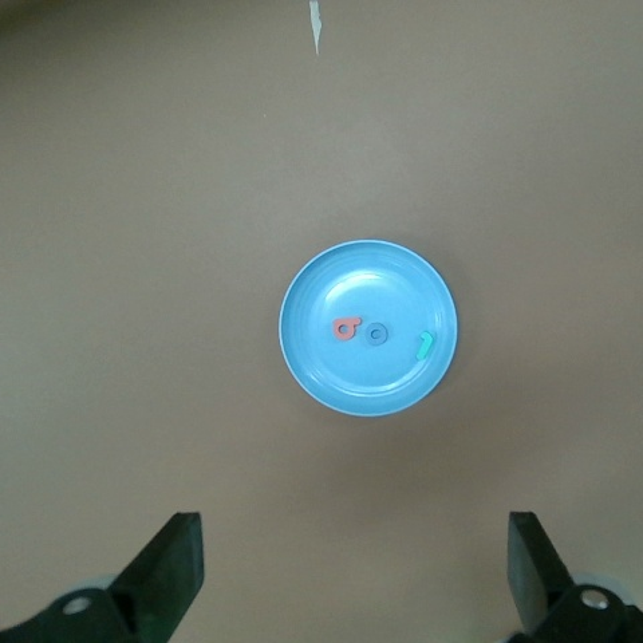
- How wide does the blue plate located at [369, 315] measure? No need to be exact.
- About 20 cm.
